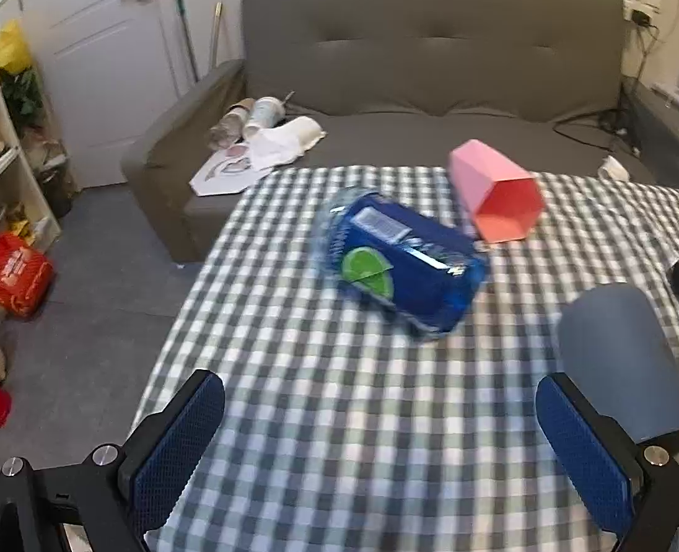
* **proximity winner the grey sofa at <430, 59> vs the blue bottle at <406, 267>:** the blue bottle
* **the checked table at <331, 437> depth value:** 20.6 centimeters
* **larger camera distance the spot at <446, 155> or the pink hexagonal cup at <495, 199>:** the spot at <446, 155>
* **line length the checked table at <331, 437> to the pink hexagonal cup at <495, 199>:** 22.9 centimeters
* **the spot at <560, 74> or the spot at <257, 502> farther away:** the spot at <560, 74>
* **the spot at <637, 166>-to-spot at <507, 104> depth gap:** 20.1 centimeters
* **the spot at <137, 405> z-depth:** 82.1 centimeters
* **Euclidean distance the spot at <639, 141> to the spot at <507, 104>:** 41.2 centimeters
